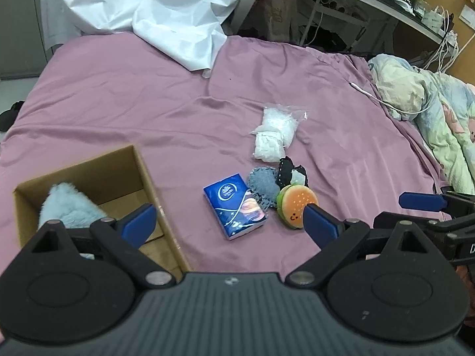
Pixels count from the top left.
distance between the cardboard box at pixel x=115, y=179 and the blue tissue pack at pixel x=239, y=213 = 6.2 in
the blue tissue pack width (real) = 2.0 in
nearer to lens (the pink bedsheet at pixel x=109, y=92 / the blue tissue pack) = the blue tissue pack
